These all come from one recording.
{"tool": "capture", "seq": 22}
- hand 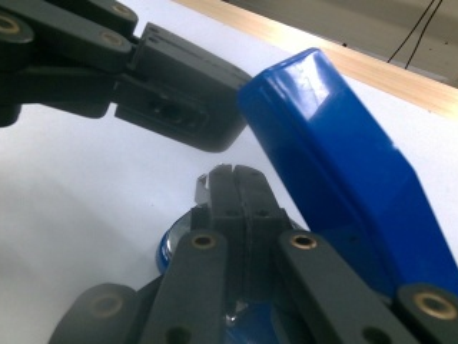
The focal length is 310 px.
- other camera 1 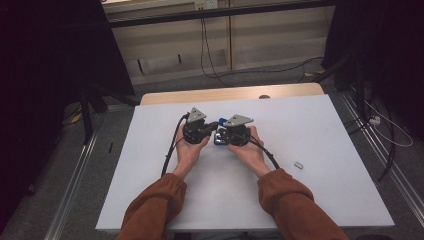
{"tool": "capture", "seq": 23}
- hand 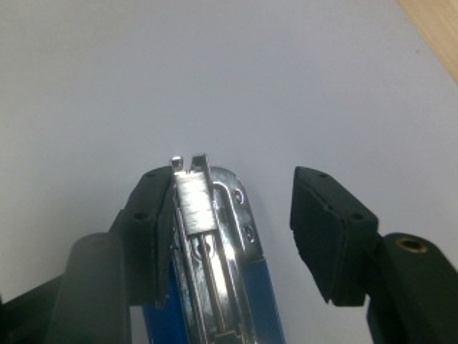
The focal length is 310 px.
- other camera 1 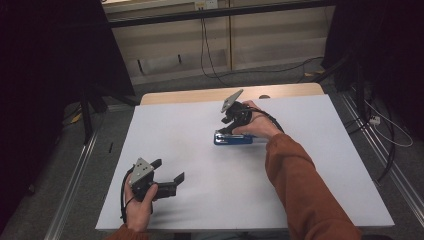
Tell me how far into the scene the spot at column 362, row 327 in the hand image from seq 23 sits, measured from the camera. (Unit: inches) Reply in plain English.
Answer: Roughly 5.7 in.
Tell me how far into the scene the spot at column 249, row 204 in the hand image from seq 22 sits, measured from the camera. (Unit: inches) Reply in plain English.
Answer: That's 3.0 in.
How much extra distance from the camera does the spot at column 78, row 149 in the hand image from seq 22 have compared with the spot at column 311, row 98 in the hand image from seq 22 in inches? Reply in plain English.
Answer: About 3.7 in.
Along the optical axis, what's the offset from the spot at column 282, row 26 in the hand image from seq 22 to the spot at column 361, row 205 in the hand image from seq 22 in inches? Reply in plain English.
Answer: Close to -11.9 in.
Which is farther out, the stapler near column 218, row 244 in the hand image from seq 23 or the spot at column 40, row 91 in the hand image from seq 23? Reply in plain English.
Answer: It's the spot at column 40, row 91 in the hand image from seq 23.
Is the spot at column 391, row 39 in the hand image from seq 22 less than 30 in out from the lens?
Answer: no
